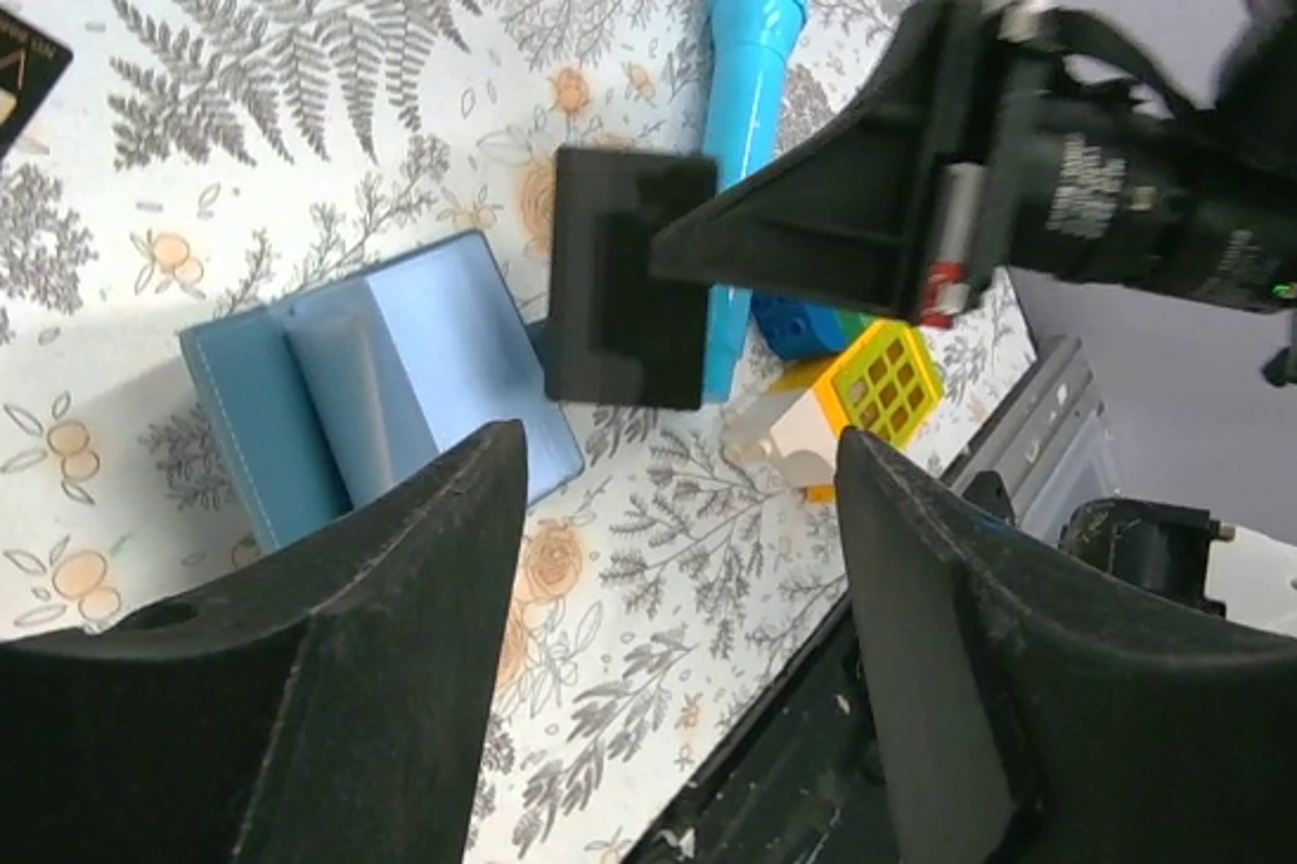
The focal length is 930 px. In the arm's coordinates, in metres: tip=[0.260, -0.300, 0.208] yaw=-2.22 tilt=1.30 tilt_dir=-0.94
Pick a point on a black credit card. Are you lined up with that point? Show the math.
Black credit card: pixel (5, 65)
Spot straight below the gripper: (230, 523)
Error right in the picture ≈ -0.079 m
Error up in the picture ≈ 0.118 m
Picture right, in the arm's axes = (cos(yaw), sin(yaw)) = (cos(-2.22), sin(-2.22)) = (-0.605, -0.797)
Picture up, in the arm's axes = (-sin(yaw), cos(yaw)) = (0.797, -0.605)
Move = error right * picture right + error up * picture up = -0.079 * (-0.605, -0.797) + 0.118 * (0.797, -0.605) = (0.142, -0.008) m
Target = tip + move = (0.260, -0.300) + (0.142, -0.008) = (0.402, -0.308) m
Distance to move = sqrt(0.142^2 + (-0.008)^2) = 0.142 m
Lined up (within 0.02 m)? 0.142 >= 0.02, so no
